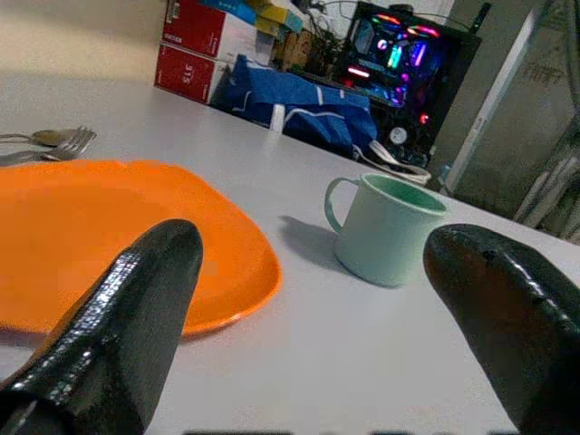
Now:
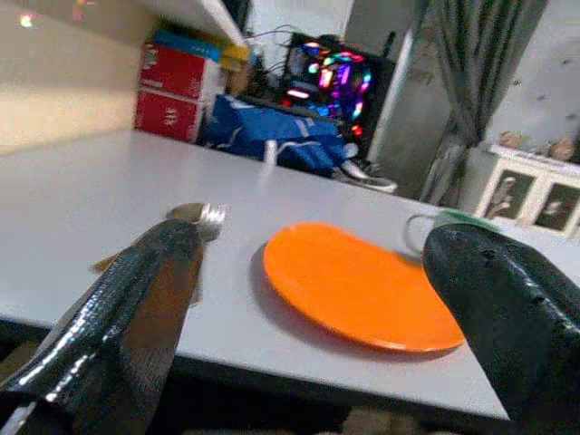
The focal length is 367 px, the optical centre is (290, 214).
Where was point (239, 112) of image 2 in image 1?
[252, 73]
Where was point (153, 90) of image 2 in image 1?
[174, 45]
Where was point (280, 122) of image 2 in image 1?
[294, 87]
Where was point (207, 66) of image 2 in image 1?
[231, 23]
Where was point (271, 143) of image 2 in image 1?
[277, 108]
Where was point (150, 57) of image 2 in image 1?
[174, 10]
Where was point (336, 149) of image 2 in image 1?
[363, 125]
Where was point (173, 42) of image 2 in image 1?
out of view
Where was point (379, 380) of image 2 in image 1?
out of view
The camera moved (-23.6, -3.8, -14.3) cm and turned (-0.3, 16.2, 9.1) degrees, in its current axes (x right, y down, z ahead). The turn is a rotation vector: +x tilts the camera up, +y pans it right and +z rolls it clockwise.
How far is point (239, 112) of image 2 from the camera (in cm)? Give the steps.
Match in image 1: (252, 73)
Lens distortion: small
Without the rotation = (252, 73) rotated by (0.3, -16.2, -9.1) degrees = (116, 76)
Disparity in x = 116 - 239 = -123 px
Pixels from centre = 116 - 290 = -174 px
Depth = (focal length * move right - pixels from centre * move ahead) / disparity = (367 * (-23.6) - (-174) * (-14.3)) / (-123) = (-8661.2 - 2488.2) / (-123) = -11149.4 / (-123) = 90.6 cm
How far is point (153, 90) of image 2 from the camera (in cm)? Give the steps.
Match in image 1: (174, 45)
Lens distortion: small
Without the rotation = (174, 45) rotated by (0.3, -16.2, -9.1) degrees = (13, 48)
Disparity in x = 13 - 153 = -140 px
Pixels from centre = 13 - 290 = -277 px
Depth = (focal length * move right - pixels from centre * move ahead) / disparity = (367 * (-23.6) - (-277) * (-14.3)) / (-140) = (-8661.2 - 3961.1) / (-140) = -12622.3 / (-140) = 90.2 cm
